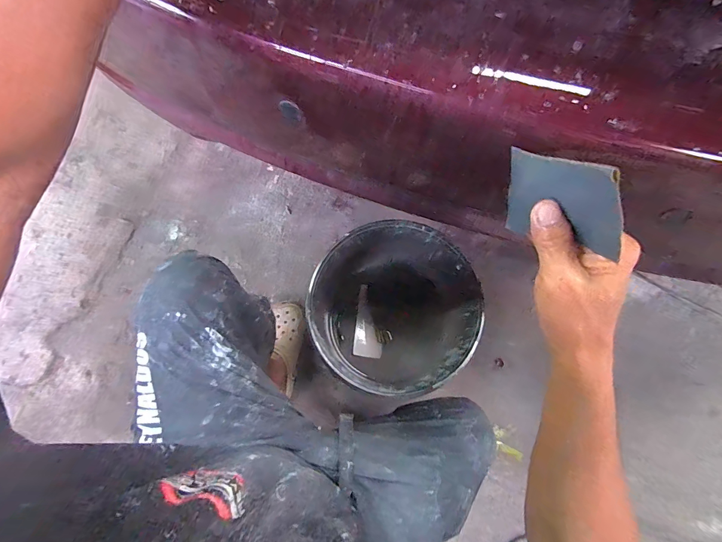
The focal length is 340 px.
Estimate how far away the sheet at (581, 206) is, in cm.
26.7
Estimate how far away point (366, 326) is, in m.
0.764
